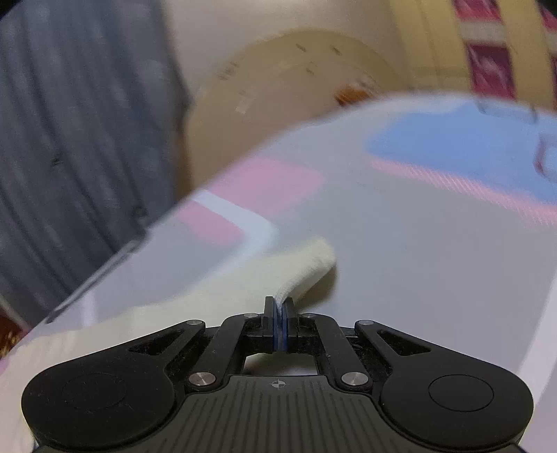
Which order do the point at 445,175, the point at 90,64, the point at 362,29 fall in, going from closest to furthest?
1. the point at 445,175
2. the point at 90,64
3. the point at 362,29

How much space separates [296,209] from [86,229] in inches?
44.81

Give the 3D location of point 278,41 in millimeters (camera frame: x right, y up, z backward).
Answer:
(2, 1045, -1074)

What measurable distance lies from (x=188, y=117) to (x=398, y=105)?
96.6 cm

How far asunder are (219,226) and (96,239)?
105.1 cm

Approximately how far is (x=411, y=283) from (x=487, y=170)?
0.149 meters

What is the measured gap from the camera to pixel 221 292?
0.557 ft

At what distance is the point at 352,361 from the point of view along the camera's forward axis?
2.47 inches

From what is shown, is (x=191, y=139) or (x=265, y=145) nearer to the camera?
(x=265, y=145)

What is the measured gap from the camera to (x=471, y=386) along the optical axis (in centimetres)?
4.2

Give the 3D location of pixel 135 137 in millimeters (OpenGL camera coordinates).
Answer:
(-588, 424, -896)

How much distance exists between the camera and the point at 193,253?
0.817 feet

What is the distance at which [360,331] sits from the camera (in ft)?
0.266

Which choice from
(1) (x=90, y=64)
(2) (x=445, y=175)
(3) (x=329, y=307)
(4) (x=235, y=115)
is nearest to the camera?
(3) (x=329, y=307)

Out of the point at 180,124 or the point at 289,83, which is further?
the point at 289,83

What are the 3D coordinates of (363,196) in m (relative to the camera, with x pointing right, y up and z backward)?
(0.074, 0.038, -0.213)

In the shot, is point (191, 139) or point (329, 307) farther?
point (191, 139)

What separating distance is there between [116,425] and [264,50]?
143.7 centimetres

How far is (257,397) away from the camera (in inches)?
2.00

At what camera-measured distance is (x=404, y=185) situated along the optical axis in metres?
0.203

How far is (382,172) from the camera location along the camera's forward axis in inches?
9.05

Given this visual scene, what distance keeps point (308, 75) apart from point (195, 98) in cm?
64.9

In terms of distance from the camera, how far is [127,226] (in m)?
0.995
